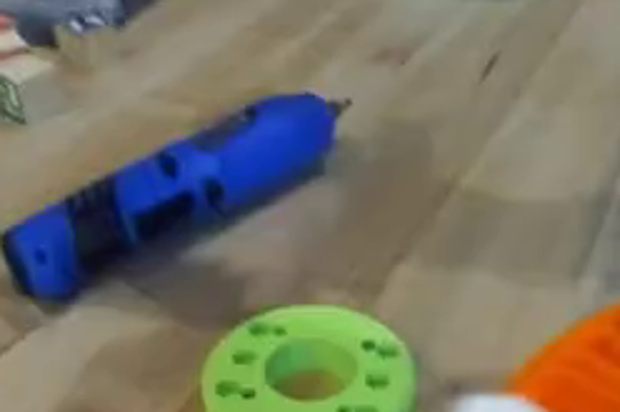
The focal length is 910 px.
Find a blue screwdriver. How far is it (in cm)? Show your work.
Location: (168, 196)
Edge pixels: (157, 152), (198, 233)
Size in the image = sqrt((198 - 157)^2 + (233 - 152)^2) = 91 px
Real size ≈ 4.9 cm
Depth = focal length * real size / size in the image = 910 * 4.9 / 91 = 49.0 cm
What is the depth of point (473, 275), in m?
0.469
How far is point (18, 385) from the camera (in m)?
0.387
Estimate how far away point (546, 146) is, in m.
0.583
